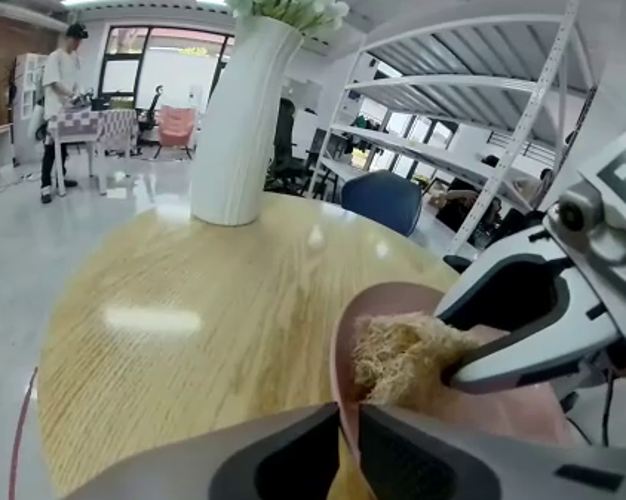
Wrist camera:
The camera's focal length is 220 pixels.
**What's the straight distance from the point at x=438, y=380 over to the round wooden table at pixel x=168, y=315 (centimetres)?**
18.7

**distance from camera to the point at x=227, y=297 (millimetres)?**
178

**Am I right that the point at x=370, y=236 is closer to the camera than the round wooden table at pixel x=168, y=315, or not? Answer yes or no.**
No.

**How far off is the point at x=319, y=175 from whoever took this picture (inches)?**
123.0

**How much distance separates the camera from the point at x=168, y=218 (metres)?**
0.261

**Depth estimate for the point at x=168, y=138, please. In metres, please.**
3.512

